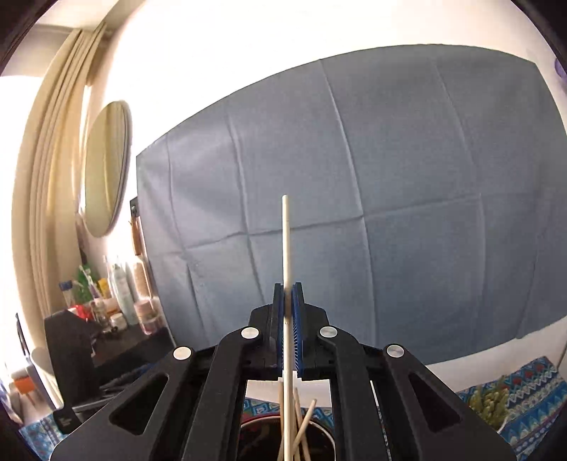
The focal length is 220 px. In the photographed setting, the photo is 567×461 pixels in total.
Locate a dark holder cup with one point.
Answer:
[319, 440]

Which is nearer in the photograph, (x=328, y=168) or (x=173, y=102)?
(x=328, y=168)

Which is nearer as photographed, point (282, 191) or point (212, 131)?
point (282, 191)

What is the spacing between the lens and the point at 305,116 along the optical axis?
335mm

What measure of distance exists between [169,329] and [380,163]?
2.330ft

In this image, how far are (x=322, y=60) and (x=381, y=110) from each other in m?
0.15

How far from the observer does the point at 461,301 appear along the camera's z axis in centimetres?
26.7

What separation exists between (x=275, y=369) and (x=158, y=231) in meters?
0.56

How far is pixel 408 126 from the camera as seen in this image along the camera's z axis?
0.896 feet

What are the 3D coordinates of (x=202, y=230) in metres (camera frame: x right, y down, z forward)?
(-0.173, -0.012, 0.450)

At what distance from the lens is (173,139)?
46.1 centimetres

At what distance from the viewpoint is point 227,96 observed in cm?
38.8

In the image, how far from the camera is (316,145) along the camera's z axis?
0.34 metres

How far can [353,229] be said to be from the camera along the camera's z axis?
0.33 m

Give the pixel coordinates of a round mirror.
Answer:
(106, 167)

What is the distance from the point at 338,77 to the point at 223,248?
0.40 metres

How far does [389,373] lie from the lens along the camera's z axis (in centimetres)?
5.4

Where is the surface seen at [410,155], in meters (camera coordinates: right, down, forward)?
(0.198, -0.125, 0.280)

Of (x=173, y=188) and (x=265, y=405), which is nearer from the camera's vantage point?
(x=265, y=405)

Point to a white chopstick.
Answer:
(286, 245)
